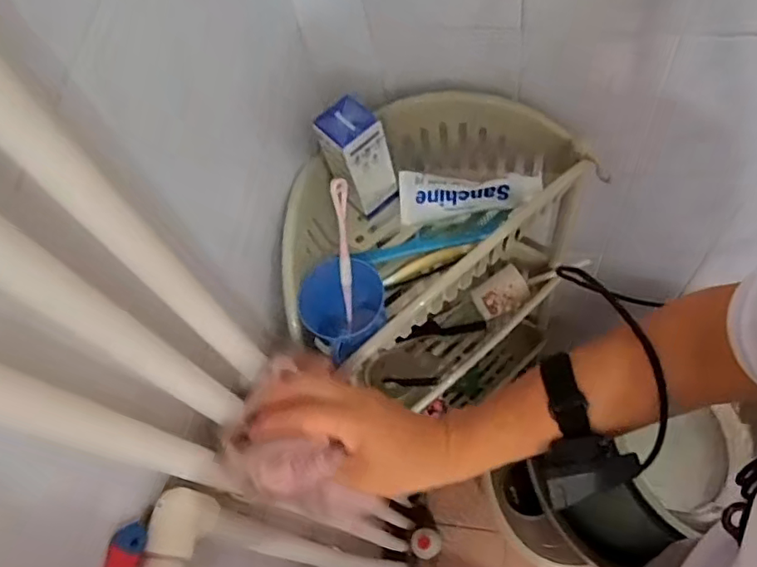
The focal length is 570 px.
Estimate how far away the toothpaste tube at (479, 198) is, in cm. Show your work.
Edges: (398, 188), (540, 191)
Physical size ≈ 16.8 cm
Size in the image = sqrt((540 - 398)^2 + (191 - 188)^2) = 142 px
Distance from the camera = focal length * physical size / size in the image = 570 * 16.8 / 142 = 67.4 cm
